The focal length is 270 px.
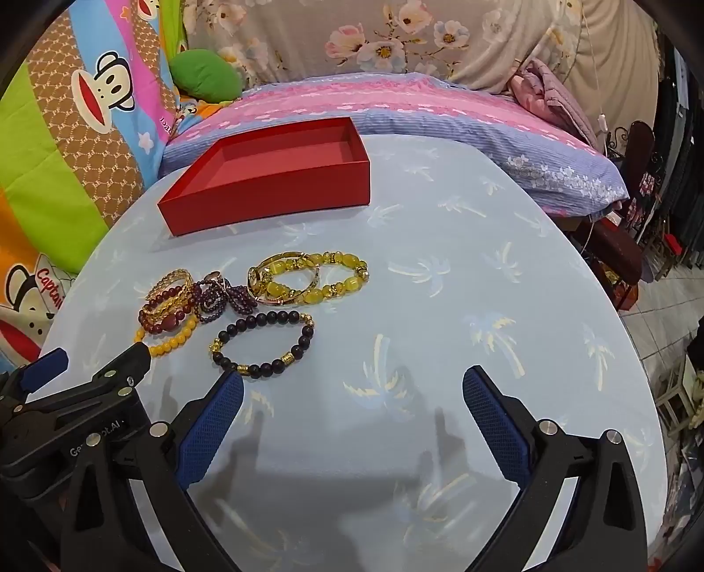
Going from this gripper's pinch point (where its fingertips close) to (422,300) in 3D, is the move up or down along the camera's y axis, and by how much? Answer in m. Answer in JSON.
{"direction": "up", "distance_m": 0.033}

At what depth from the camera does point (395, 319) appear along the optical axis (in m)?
0.188

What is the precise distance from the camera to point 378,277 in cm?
21.3

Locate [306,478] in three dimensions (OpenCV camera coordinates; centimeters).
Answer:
(-2.5, 9.9, 12.3)

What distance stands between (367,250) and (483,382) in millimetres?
163

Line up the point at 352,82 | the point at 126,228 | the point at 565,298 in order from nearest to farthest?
the point at 565,298 → the point at 126,228 → the point at 352,82

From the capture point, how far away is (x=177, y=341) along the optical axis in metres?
0.177

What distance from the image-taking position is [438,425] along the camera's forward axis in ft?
0.454

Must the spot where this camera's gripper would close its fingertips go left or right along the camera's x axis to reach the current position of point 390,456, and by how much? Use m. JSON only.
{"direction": "right", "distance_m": 0.019}

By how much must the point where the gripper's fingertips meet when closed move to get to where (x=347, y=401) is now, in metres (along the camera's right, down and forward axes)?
(-0.004, 0.025, 0.023)

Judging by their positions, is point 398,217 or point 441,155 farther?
point 441,155

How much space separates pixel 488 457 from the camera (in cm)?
12.1

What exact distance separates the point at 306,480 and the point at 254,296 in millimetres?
137

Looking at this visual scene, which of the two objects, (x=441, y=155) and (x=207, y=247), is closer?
(x=207, y=247)

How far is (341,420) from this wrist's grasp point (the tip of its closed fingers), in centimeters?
3.9

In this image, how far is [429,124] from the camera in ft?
1.534

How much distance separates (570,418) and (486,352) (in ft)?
0.269

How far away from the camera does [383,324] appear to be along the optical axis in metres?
0.186

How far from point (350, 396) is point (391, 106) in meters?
0.636

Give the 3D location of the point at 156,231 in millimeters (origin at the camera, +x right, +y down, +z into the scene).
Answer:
(-266, -88, 292)

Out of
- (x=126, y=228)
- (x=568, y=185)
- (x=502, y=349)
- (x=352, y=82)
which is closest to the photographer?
(x=502, y=349)

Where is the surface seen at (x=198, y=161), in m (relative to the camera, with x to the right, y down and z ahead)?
(-0.232, -0.202, 0.325)

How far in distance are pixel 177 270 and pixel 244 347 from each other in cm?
12.2

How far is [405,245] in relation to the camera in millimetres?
237

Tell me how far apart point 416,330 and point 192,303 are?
17.5 cm

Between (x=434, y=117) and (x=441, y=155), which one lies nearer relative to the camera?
(x=441, y=155)

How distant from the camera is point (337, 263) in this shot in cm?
22.7
